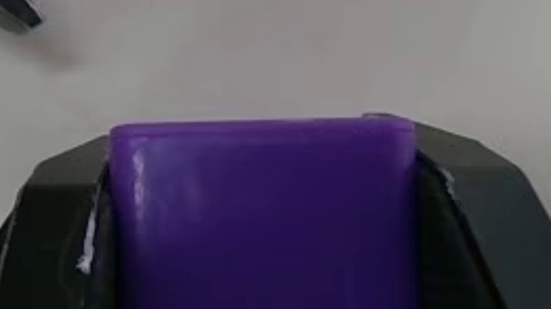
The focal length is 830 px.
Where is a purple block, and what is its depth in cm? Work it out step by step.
Position in the image: (263, 234)
Endpoints: (120, 284), (414, 275)
Apparent span = sqrt((414 - 120)**2 + (284 - 275)**2) = 294 px
True span ~ 2.8 cm
Depth = focal length * true span / apparent span = 830 * 2.8 / 294 = 7.9 cm
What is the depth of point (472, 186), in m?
0.074
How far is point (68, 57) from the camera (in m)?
0.108
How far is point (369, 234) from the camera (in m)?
0.078
